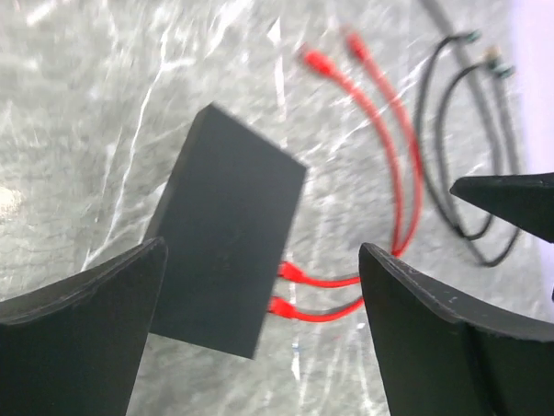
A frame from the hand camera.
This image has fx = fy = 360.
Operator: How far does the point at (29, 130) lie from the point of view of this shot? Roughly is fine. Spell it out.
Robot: twenty-one centimetres
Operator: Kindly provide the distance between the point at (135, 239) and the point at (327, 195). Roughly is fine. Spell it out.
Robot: nineteen centimetres
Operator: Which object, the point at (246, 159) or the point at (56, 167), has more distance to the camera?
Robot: the point at (246, 159)
